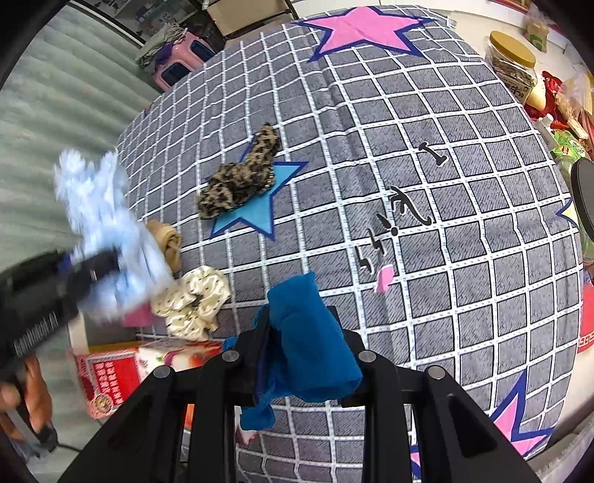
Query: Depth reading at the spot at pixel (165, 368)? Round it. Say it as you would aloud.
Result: seven centimetres
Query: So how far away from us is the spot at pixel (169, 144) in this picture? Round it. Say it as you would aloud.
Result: thirty-two centimetres
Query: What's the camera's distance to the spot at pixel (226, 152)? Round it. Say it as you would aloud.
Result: twenty-six centimetres
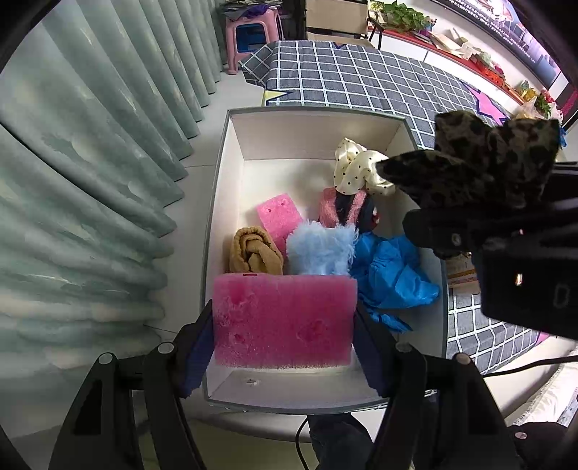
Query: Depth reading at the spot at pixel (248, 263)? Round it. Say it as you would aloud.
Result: nineteen centimetres
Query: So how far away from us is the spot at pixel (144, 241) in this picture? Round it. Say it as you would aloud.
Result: sixty-six centimetres
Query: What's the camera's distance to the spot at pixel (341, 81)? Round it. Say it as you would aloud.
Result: thirty-six centimetres
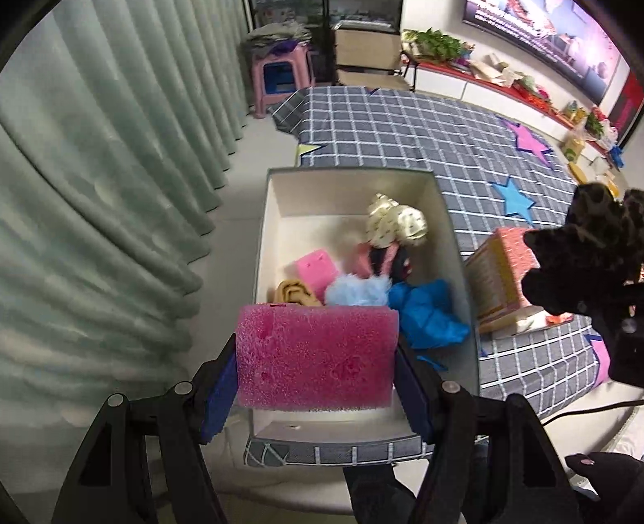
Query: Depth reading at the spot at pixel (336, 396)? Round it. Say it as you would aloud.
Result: nine centimetres
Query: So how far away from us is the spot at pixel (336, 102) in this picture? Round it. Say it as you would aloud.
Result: forty-nine centimetres
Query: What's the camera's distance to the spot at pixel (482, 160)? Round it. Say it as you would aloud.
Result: forty-three centimetres
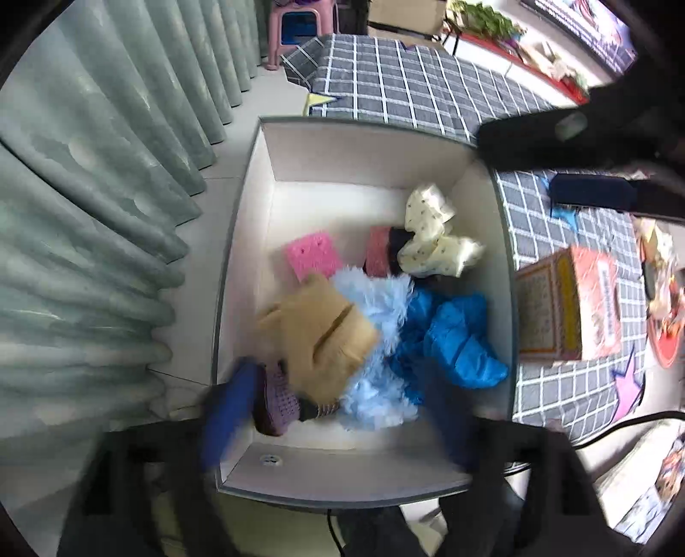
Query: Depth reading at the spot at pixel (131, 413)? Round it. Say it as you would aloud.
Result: fifty-two centimetres
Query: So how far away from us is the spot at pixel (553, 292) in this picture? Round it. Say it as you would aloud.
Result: fourteen centimetres
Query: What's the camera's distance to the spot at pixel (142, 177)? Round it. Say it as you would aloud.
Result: fifty-one centimetres
